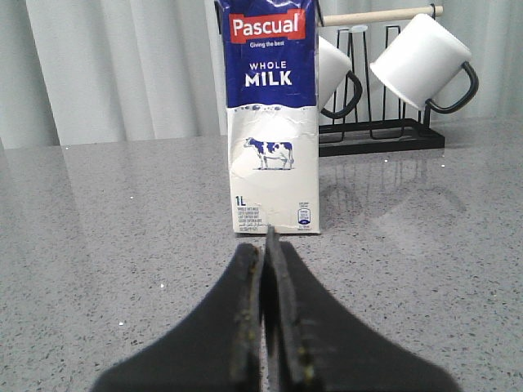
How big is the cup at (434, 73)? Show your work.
Actual span ≈ 11.8 cm
Edge pixels: (395, 39), (467, 102)
Span in the image = √((467 − 395)² + (102 − 39)²) = 96 px
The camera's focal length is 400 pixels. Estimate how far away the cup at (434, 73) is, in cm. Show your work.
Depth = focal length × actual span ÷ span in the image = 400 × 11.8 ÷ 96 = 49.2 cm
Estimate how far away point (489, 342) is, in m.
0.221
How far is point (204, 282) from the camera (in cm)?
29.3
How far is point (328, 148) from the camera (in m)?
0.557
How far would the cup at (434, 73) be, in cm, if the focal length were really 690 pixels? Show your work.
Depth = focal length × actual span ÷ span in the image = 690 × 11.8 ÷ 96 = 84.8 cm
